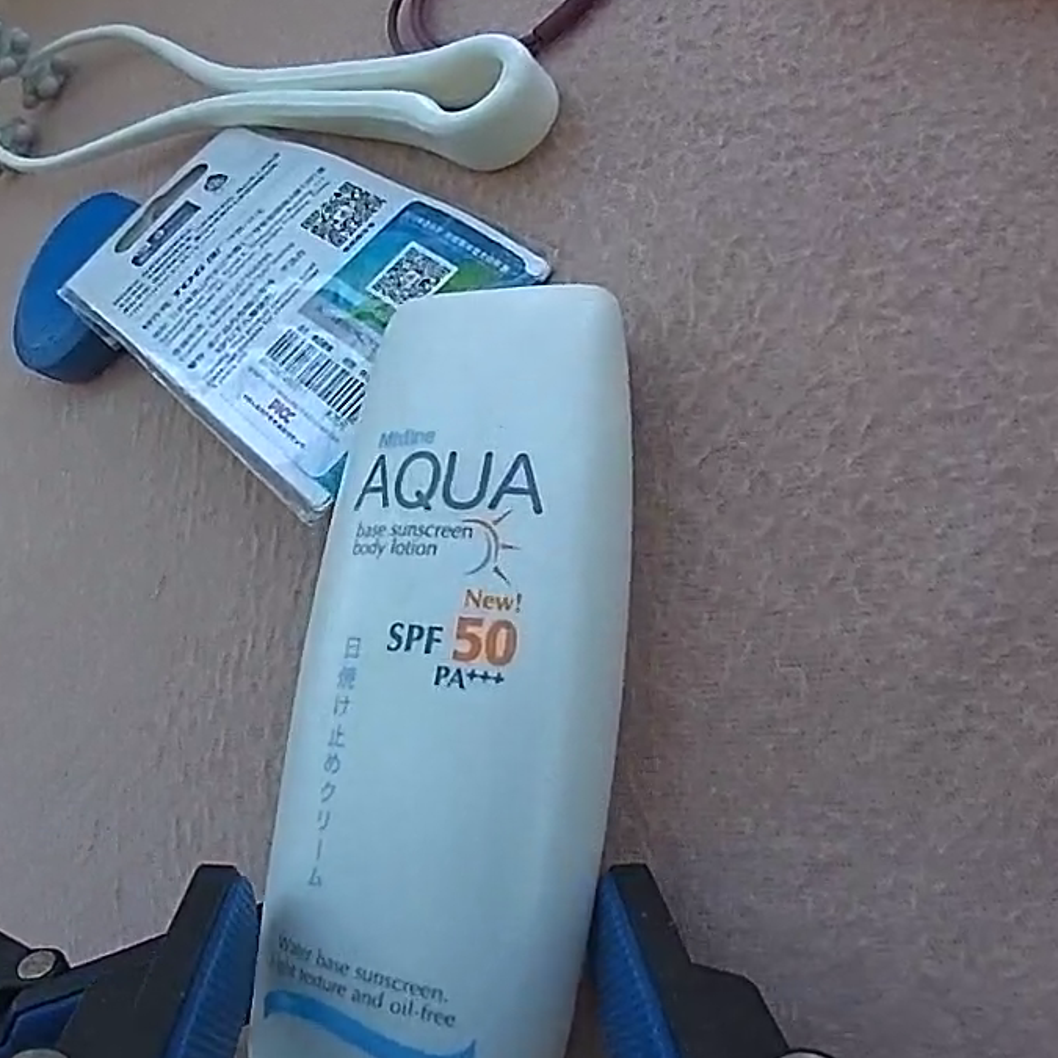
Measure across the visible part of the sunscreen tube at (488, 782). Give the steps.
True span ≈ 4.3 cm
Edges: (284, 751), (611, 802)
Apparent span = sqrt((611 - 284)^2 + (802 - 751)^2) = 331 px
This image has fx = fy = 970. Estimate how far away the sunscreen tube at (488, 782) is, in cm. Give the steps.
Distance from the camera = focal length * true span / apparent span = 970 * 4.3 / 331 = 12.6 cm
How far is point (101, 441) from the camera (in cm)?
22.1
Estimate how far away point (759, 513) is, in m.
0.12
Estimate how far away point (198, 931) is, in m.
0.10
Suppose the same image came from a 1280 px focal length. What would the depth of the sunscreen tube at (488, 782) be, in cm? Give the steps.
Distance from the camera = focal length * true span / apparent span = 1280 * 4.3 / 331 = 16.6 cm
